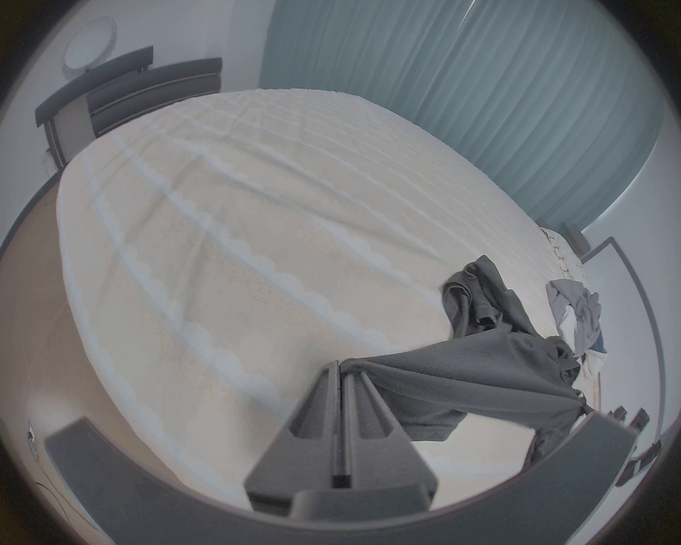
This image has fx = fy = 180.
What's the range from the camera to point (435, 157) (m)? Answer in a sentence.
The estimated depth of point (435, 157) from the camera is 0.532 metres.
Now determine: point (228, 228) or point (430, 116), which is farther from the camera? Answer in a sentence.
Given point (228, 228) and point (430, 116), the farther one from the lens is point (430, 116).
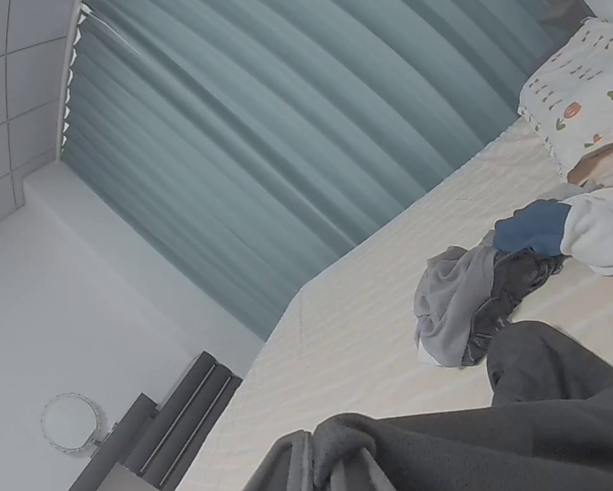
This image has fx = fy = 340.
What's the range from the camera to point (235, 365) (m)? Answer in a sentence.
The estimated depth of point (235, 365) from the camera is 3.044 metres.
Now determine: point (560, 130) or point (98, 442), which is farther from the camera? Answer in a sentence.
Given point (560, 130) and point (98, 442), the farther one from the lens is point (98, 442).
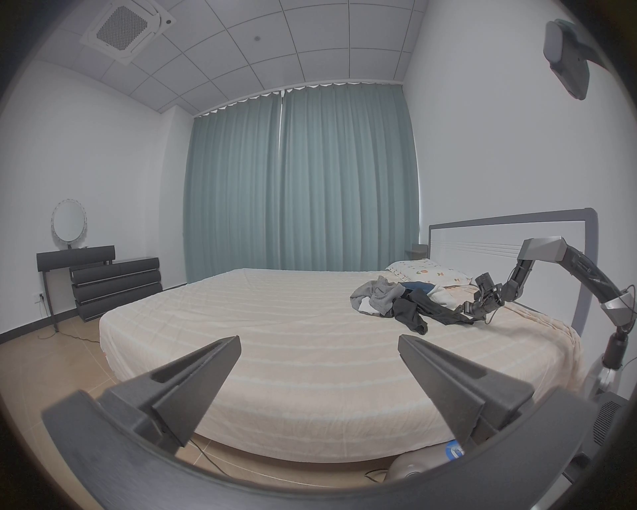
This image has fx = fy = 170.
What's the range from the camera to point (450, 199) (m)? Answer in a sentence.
The estimated depth of point (450, 199) from the camera is 1.171 metres.
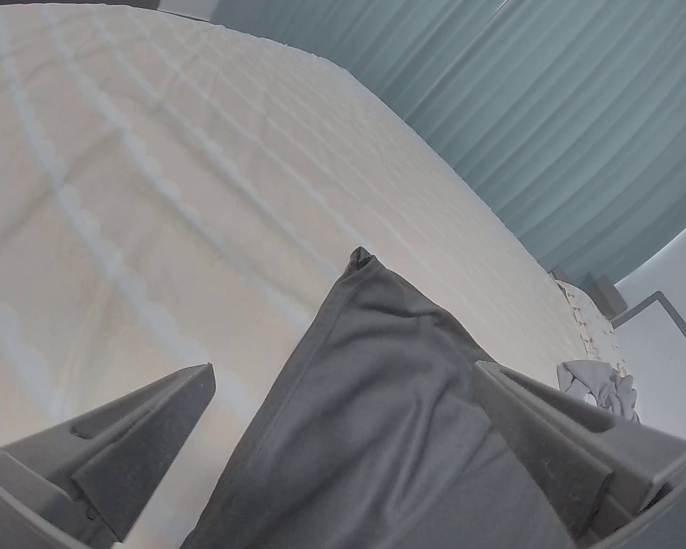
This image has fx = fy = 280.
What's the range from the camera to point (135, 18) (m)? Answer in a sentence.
The estimated depth of point (135, 18) from the camera is 0.273 metres.
